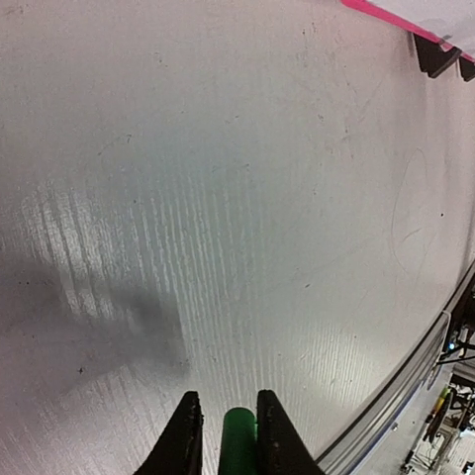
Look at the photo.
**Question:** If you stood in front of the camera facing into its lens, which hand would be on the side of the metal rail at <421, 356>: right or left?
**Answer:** Left

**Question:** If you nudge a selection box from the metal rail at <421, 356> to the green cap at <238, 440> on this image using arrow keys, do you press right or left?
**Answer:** Left

